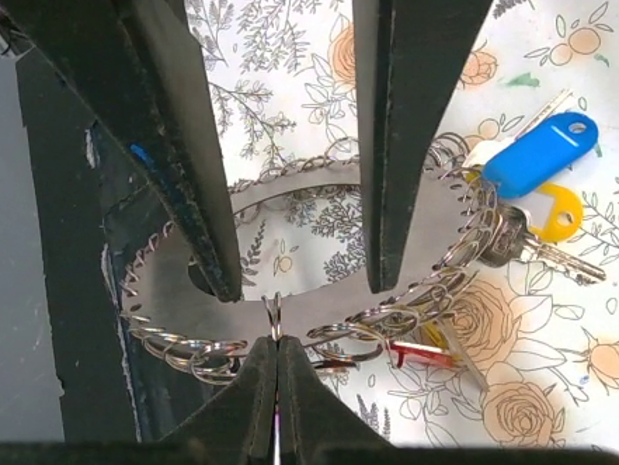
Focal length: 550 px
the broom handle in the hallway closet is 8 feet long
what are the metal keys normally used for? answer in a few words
opening locks
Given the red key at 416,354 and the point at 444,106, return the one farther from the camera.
The red key at 416,354
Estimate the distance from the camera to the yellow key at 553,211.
227mm
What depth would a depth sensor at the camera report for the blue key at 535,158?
222mm
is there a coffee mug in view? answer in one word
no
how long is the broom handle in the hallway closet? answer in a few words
8 feet
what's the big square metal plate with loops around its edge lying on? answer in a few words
it's round, not square
